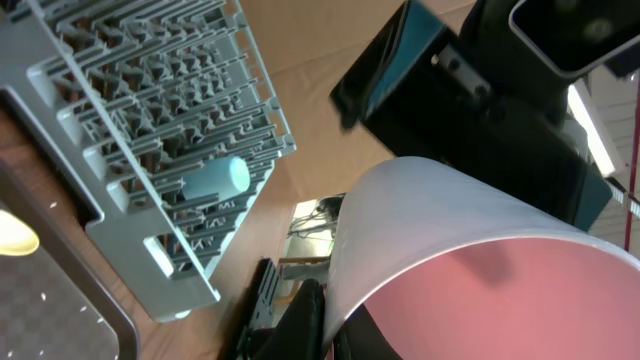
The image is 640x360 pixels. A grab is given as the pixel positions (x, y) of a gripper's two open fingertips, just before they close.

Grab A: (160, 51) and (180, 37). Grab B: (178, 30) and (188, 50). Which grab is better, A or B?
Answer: B

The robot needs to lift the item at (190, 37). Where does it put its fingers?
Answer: [[174, 31], [183, 51]]

